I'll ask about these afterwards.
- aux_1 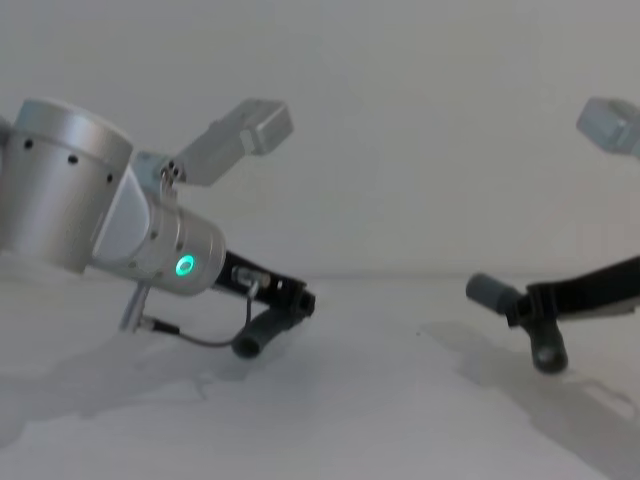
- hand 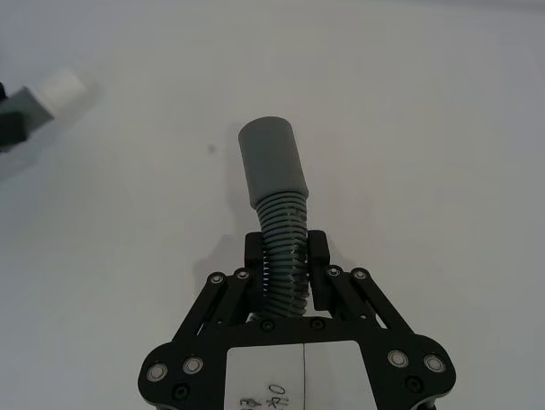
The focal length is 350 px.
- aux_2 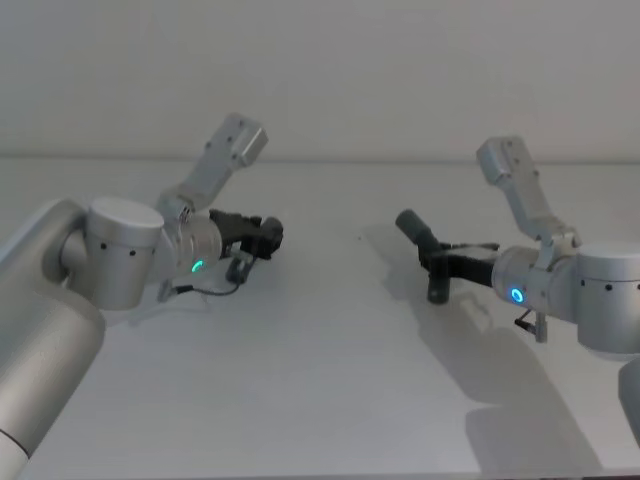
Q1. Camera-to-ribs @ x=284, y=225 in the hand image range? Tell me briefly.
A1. About 163 mm from the camera.

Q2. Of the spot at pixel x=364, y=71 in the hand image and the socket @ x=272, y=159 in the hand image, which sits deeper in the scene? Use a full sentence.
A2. It would be the spot at pixel x=364, y=71 in the hand image.

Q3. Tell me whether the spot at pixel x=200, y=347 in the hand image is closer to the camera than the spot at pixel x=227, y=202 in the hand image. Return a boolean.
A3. true

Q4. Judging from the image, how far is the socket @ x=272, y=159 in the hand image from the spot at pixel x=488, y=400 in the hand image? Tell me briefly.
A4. 146 mm

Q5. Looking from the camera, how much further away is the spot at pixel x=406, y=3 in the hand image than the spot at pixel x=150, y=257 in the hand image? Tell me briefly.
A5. I'd say 37 mm.

